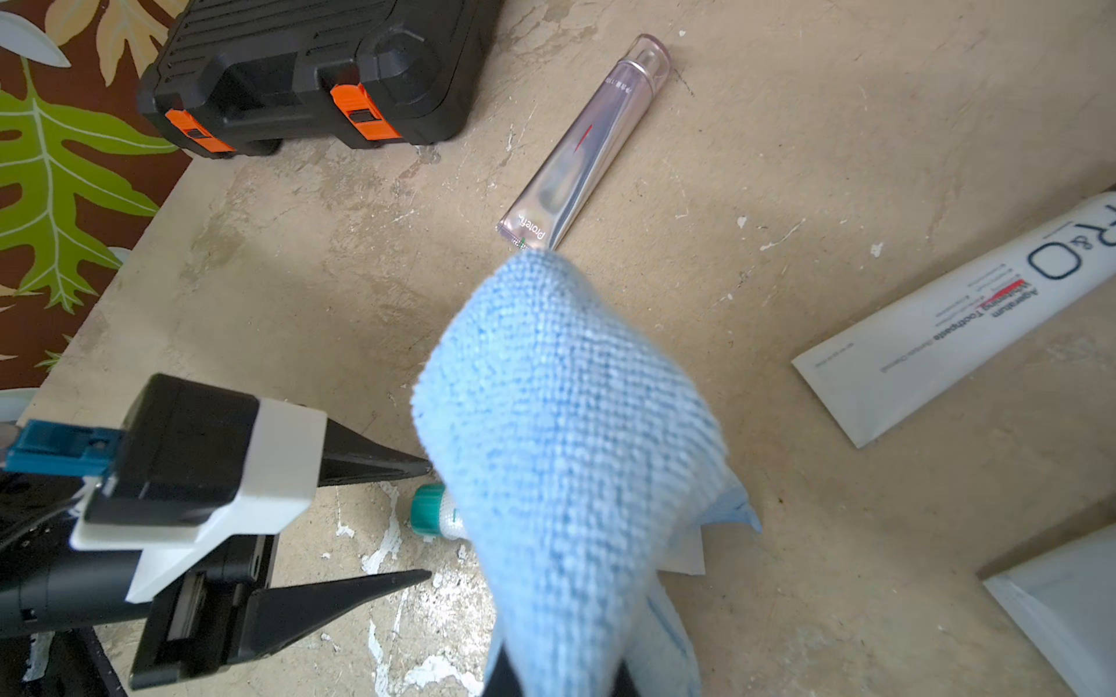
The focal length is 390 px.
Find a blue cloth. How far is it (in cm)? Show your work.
Pixel: (571, 431)
Endpoints: (463, 514), (710, 412)
Size in the image = sqrt((710 - 463)^2 + (514 - 412)^2) = 267 px
Actual size ≈ 4.3 cm
Distance from the camera = focal length * actual size / size in the image = 390 * 4.3 / 267 = 6.3 cm
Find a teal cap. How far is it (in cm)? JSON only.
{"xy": [428, 497], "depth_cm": 22.6}
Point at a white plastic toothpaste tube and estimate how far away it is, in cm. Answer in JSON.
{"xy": [893, 361], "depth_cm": 19.0}
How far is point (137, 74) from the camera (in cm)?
46.0
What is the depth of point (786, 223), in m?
0.238
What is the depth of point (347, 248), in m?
0.350
